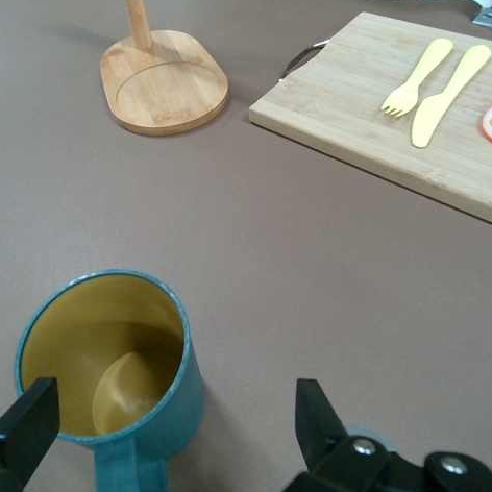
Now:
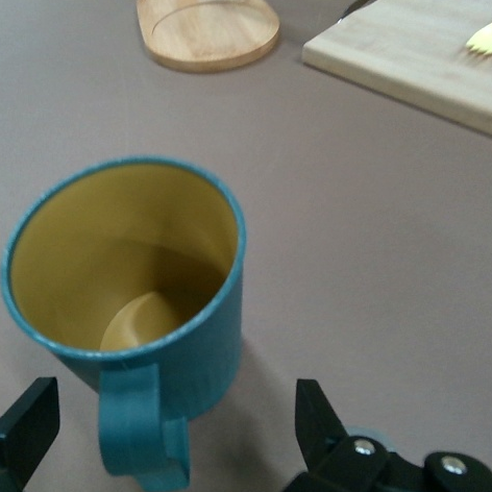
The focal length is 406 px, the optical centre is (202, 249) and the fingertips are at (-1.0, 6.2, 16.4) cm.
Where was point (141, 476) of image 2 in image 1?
out of view
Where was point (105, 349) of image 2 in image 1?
[96, 422]
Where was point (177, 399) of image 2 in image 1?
[154, 450]
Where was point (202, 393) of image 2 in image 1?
[173, 442]
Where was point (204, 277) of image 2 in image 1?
[169, 338]
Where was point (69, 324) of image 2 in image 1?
[66, 398]
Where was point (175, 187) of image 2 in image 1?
[139, 286]
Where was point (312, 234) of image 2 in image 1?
[259, 287]
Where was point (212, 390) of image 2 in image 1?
[181, 437]
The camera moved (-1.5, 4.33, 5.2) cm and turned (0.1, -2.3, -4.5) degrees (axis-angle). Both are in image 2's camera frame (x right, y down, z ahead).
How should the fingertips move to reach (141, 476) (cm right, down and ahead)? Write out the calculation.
Same point in image 1: out of view, so can't triangulate
Depth ≈ 15.2 cm
Right of the camera = (x − centre x) × depth / focal length = (141 − 202) × 15.2 / 406 = -2.3 cm
Down from the camera = (y − centre y) × depth / focal length = (476 − 249) × 15.2 / 406 = 8.5 cm
Offset = (right, down, depth) − fingertips = (-2.3, 8.5, 15.2) − (-1.0, 6.2, 16.4) = (-1.3, 2.3, -1.2) cm
Would closing now pinch that exact spot? no
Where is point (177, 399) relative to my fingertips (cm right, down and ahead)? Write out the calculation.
Same point in image 1: (154, 450)
Lens distortion: small
With the camera's turn undone = (154, 450) rotated by (-0.1, 2.3, 4.5) degrees = (155, 446)
Parallax in y = 446 − 399 = 47 px
Pixels from centre = 446 − 249 = 197 px
Depth = (focal length × move down − pixels from centre × move ahead) / parallax = (406 × 4.33 − 197 × 5.2) / 47 = (1757.98 − 1024.4) / 47 = 733.58 / 47 = 15.6 cm
Right of the camera = (x − centre x) × depth / focal length = (177 − 202) × 15.6 / 406 = -1.0 cm
Down from the camera = (y − centre y) × depth / focal length = (399 − 249) × 15.6 / 406 = 5.8 cm
Offset = (right, down, depth) − fingertips = (-1.0, 5.8, 15.6) − (-1.0, 6.2, 16.4) = (0.0, -0.4, -0.8) cm
Would closing now pinch that exact spot? yes
